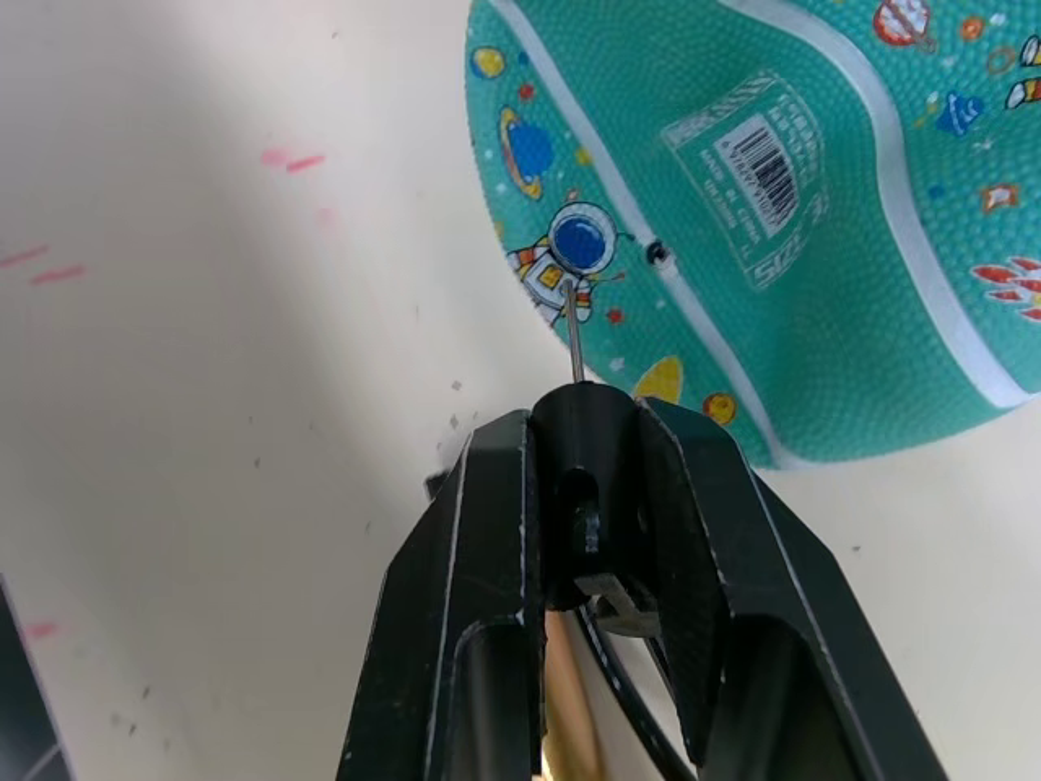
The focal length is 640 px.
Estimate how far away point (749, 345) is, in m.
0.173
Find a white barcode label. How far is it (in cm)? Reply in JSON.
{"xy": [750, 150], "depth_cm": 16.7}
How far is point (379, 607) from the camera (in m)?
0.064
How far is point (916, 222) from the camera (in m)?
0.138
